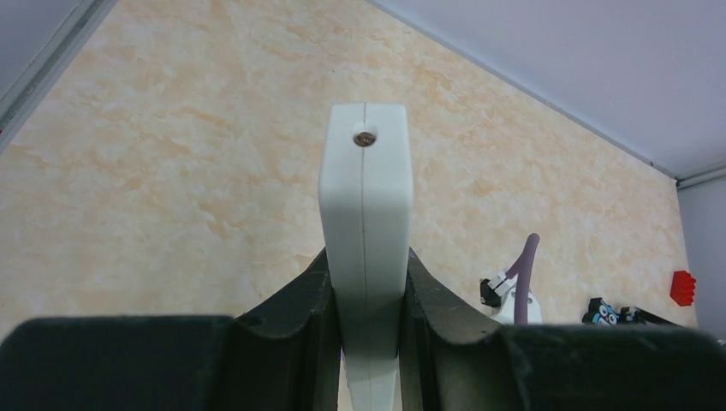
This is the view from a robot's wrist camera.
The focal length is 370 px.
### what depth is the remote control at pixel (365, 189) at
7.5 cm

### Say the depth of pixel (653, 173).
83.0 cm

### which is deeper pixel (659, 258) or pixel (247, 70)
pixel (659, 258)

